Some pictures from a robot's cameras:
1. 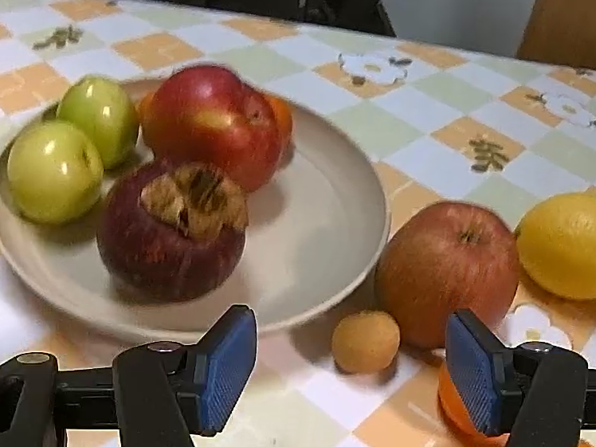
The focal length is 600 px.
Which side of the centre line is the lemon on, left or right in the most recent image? right
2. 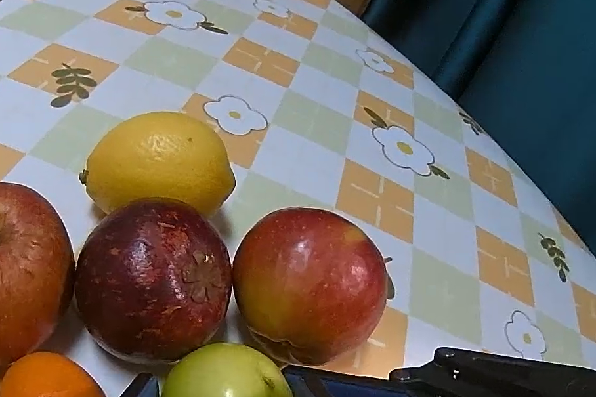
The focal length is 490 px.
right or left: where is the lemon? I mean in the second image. left
